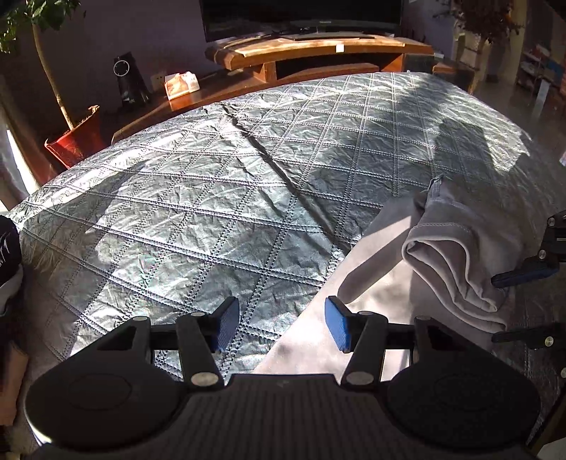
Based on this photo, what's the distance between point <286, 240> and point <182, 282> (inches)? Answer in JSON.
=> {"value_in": 3.8}
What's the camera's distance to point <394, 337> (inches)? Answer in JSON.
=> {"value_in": 3.4}
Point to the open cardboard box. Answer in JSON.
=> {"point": null}
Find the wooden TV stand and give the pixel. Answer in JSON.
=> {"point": [318, 53]}
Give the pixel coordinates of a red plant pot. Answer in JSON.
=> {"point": [76, 142]}
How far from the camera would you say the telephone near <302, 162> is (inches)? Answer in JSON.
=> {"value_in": null}
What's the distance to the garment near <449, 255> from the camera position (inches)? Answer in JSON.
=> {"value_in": 6.4}
